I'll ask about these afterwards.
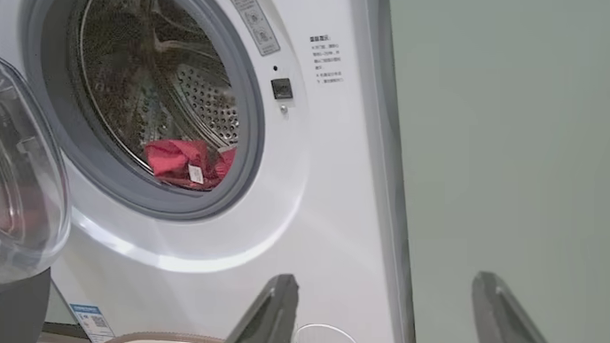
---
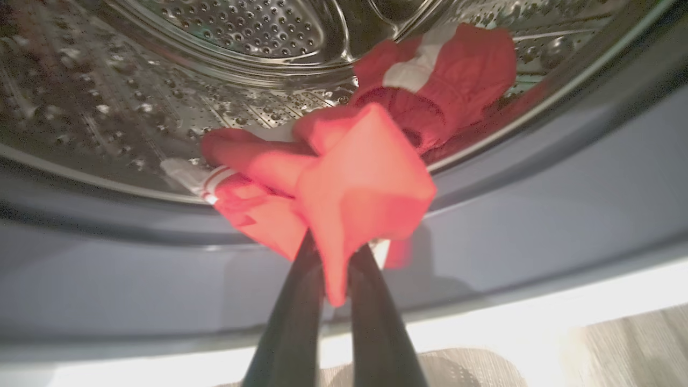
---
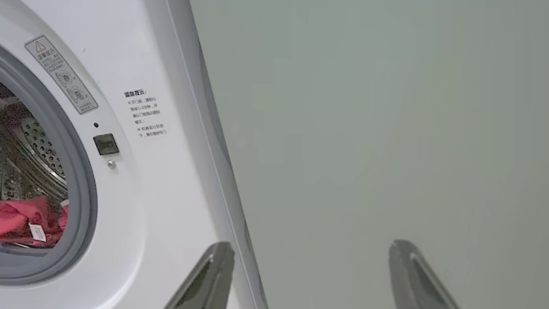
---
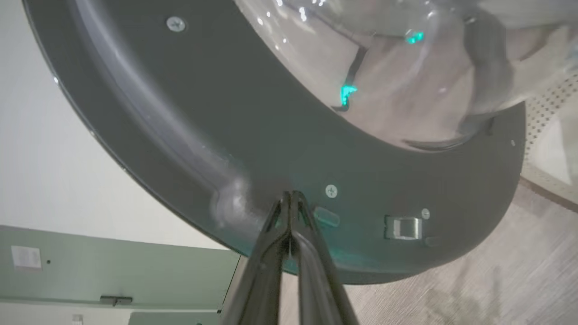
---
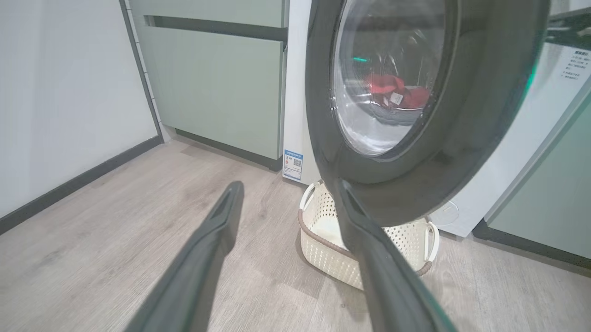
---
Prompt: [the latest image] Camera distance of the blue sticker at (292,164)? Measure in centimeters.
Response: about 80.3cm

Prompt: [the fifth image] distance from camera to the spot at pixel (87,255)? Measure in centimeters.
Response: about 59.0cm

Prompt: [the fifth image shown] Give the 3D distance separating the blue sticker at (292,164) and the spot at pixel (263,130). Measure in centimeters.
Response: about 15.5cm

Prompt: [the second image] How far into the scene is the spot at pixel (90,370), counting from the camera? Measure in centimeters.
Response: about 18.3cm

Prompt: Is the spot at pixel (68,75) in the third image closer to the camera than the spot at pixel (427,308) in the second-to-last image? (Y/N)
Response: Y

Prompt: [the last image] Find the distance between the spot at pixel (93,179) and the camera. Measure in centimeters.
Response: about 82.2cm

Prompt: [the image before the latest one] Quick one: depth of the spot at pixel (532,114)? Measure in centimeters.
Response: about 37.9cm

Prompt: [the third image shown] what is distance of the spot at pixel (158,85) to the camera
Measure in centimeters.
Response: about 41.5cm

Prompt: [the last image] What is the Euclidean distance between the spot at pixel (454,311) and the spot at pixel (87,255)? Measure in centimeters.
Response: about 95.8cm

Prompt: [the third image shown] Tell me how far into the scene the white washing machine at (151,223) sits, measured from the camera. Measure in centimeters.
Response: about 46.9cm

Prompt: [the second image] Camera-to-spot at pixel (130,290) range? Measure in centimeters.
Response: about 14.7cm

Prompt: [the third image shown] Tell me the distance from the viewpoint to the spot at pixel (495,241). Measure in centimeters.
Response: about 44.5cm

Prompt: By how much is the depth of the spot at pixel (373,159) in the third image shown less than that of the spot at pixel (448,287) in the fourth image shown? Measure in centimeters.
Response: 10.2cm

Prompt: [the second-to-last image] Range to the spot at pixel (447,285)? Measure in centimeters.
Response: about 53.5cm

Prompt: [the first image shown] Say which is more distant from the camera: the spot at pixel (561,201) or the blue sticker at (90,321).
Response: the blue sticker at (90,321)

